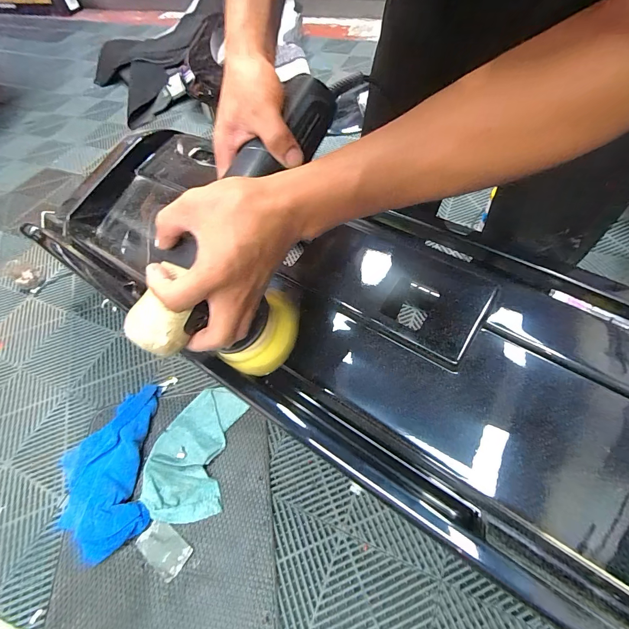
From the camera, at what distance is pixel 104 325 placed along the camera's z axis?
1020 mm

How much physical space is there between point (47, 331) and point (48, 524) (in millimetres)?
545

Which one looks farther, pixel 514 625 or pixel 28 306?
pixel 28 306

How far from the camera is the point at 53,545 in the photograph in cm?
70.7

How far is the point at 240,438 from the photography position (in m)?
0.80

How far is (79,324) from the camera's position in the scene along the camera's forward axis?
1029mm

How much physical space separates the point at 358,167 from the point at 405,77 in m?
0.29

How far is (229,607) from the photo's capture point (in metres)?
0.63

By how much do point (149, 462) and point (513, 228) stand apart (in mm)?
839

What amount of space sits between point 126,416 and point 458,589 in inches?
31.16

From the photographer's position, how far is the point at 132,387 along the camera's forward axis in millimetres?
884

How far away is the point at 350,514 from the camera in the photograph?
27.80 inches

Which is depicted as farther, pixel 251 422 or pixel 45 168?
pixel 45 168

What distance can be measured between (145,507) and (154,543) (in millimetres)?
71

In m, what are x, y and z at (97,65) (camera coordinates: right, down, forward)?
(-1.288, -1.478, 2.009)

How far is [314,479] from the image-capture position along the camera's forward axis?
2.469 ft

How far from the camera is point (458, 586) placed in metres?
0.63

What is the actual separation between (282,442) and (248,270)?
644 millimetres

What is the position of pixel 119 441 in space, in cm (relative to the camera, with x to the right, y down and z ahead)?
(-45.0, 29.3, 78.0)

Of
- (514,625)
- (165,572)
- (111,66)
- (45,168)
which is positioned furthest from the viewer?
(111,66)

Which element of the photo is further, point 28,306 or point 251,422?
point 28,306

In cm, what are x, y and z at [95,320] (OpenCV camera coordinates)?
(-66.7, 1.8, 103.1)

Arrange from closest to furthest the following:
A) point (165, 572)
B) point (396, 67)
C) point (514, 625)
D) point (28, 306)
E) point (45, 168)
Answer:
1. point (396, 67)
2. point (514, 625)
3. point (165, 572)
4. point (28, 306)
5. point (45, 168)
